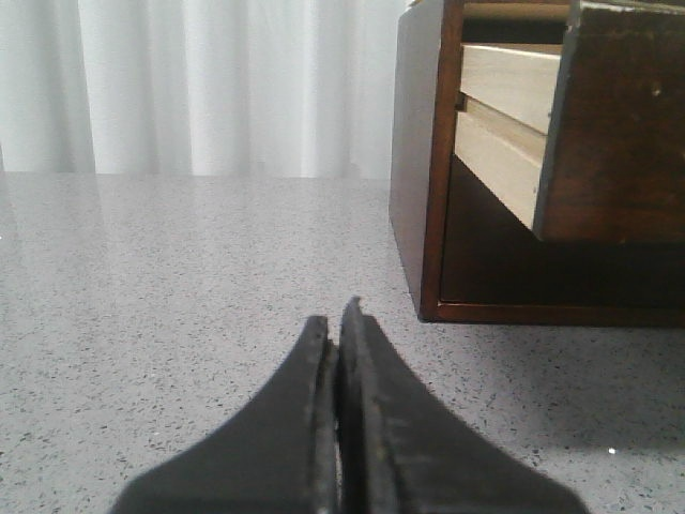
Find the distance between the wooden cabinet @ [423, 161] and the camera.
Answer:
13.7 inches
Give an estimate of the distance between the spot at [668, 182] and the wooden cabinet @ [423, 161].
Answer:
7.2 inches
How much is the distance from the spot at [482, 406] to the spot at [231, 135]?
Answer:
23.0 inches
